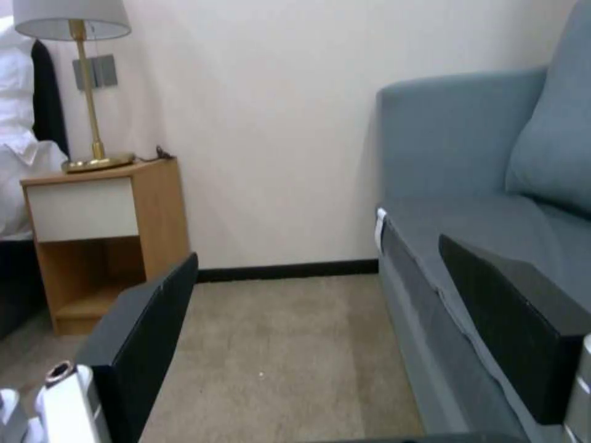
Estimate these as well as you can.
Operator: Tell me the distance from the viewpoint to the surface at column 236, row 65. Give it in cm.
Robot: Close to 118.2 cm.
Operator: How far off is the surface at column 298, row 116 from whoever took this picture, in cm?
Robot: 120.1 cm, roughly.
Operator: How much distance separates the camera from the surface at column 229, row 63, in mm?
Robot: 1182 mm.
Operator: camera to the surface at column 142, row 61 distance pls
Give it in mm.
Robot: The depth is 1208 mm.
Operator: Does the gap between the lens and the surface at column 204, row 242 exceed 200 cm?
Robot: Nope.
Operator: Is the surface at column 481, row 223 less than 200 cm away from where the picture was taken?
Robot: Yep.
